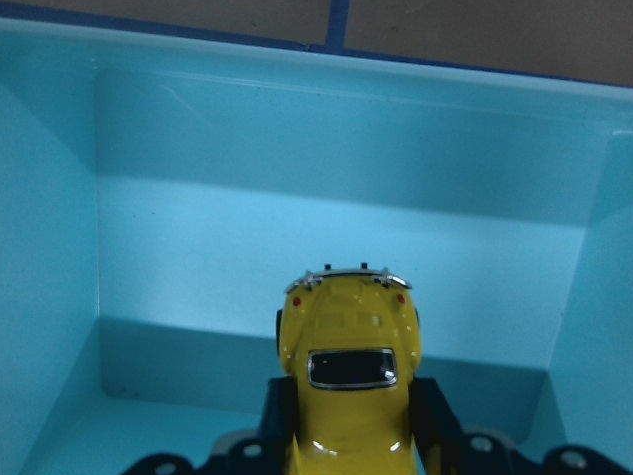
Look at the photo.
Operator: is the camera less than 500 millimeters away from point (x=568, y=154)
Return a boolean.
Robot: true
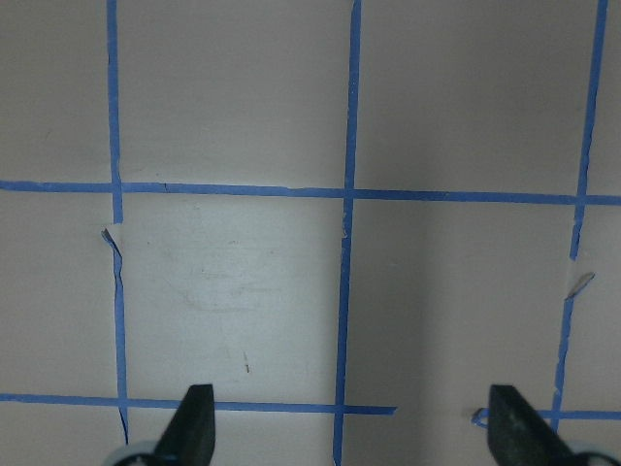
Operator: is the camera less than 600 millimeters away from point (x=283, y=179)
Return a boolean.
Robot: true
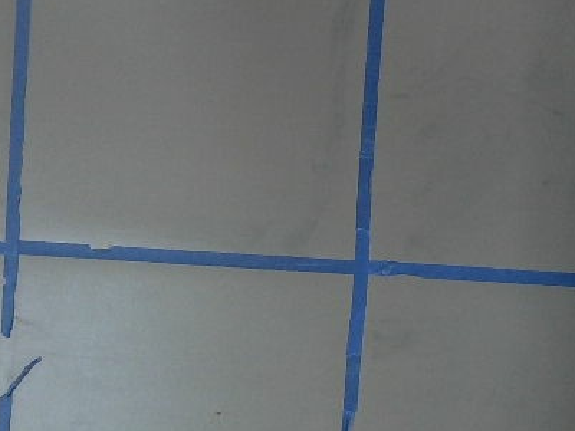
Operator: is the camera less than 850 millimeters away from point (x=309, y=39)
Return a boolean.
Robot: true
